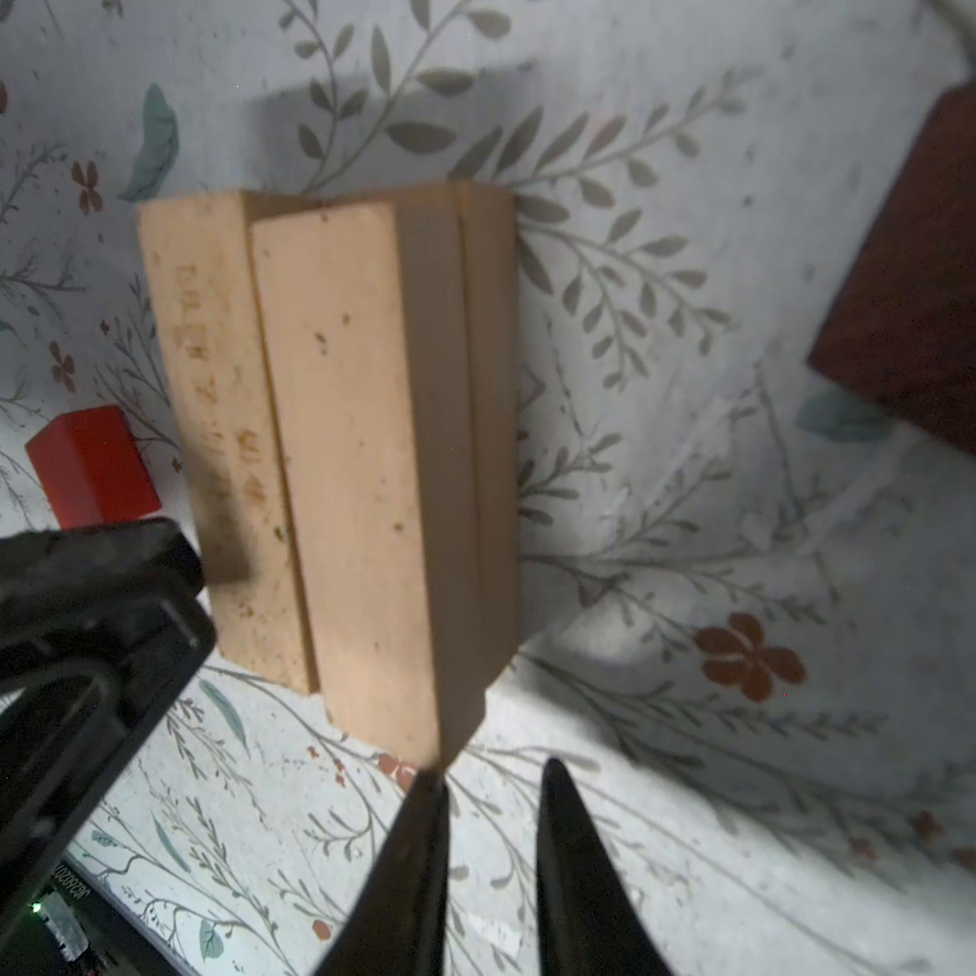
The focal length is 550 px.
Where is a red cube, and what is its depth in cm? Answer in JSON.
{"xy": [84, 455], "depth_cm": 14.4}
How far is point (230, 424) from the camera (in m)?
0.084
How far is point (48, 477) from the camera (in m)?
0.153
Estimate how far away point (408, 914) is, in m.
0.062
